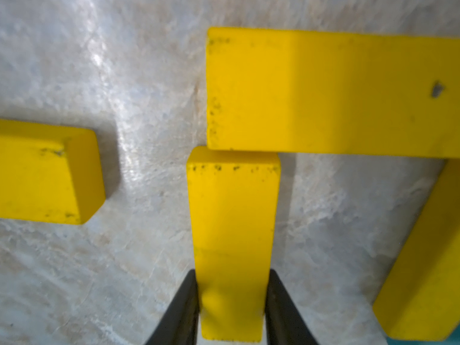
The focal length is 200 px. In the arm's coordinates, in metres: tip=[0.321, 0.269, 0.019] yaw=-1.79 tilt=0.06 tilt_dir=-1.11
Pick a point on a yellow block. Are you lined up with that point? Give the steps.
Yellow block: pixel (31, 175)
Where the gripper would land: (236, 280)
Gap right in the picture ≈ -0.065 m
Gap up in the picture ≈ 0.056 m
Picture right, in the arm's axes = (cos(yaw), sin(yaw)) = (cos(-1.79), sin(-1.79)) = (-0.217, -0.976)
Picture up, in the arm's axes = (-sin(yaw), cos(yaw)) = (0.976, -0.217)
Move = gap right · picture right + gap up · picture up = -0.065 · (-0.217, -0.976) + 0.056 · (0.976, -0.217) = (0.069, 0.051) m
Target = tip + move = (0.321, 0.269) + (0.069, 0.051) = (0.390, 0.320) m
Distance to move = √(0.069² + 0.051²) = 0.086 m
Lined up (within 0.02 m)? 0.086 ≥ 0.02, so no
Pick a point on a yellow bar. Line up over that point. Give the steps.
Yellow bar: pixel (304, 91)
Where the gripper would land: (236, 280)
Gap right in the picture ≈ 0.017 m
Gap up in the picture ≈ 0.080 m
Picture right, in the arm's axes = (cos(yaw), sin(yaw)) = (cos(-1.79), sin(-1.79)) = (-0.217, -0.976)
Picture up, in the arm's axes = (-sin(yaw), cos(yaw)) = (0.976, -0.217)
Move = gap right · picture right + gap up · picture up = 0.017 · (-0.217, -0.976) + 0.080 · (0.976, -0.217) = (0.074, -0.034) m
Target = tip + move = (0.321, 0.269) + (0.074, -0.034) = (0.395, 0.235) m
Distance to move = √(0.074² + (-0.034)²) = 0.081 m
Already lined up (within 0.02 m)? 0.081 ≥ 0.02, so no
